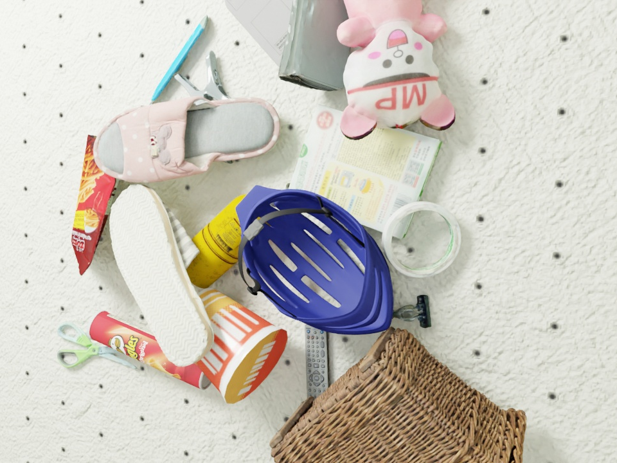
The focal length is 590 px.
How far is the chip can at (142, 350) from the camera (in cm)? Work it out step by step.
Edges: (91, 322), (210, 381)
Actual size across the view ≈ 20.6 cm
Size in pixels = √((210 − 91)² + (381 − 322)²) = 133 px
Depth = focal length × actual size ÷ size in pixels = 590 × 20.6 ÷ 133 = 91.4 cm
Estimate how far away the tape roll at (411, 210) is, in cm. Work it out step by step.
Edges: (381, 239), (461, 239)
Actual size across the view ≈ 9.9 cm
Size in pixels = 461 − 381 = 80 px
Depth = focal length × actual size ÷ size in pixels = 590 × 9.9 ÷ 80 = 73.0 cm
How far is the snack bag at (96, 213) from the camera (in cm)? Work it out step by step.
Edges: (95, 137), (76, 257)
Actual size across the view ≈ 19.1 cm
Size in pixels = √((95 − 76)² + (257 − 137)²) = 121 px
Depth = focal length × actual size ÷ size in pixels = 590 × 19.1 ÷ 121 = 93.1 cm
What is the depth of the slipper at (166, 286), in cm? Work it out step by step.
Edges: (125, 188), (193, 363)
Actual size across the view ≈ 25.9 cm
Size in pixels = √((193 − 125)² + (363 − 188)²) = 188 px
Depth = focal length × actual size ÷ size in pixels = 590 × 25.9 ÷ 188 = 81.3 cm
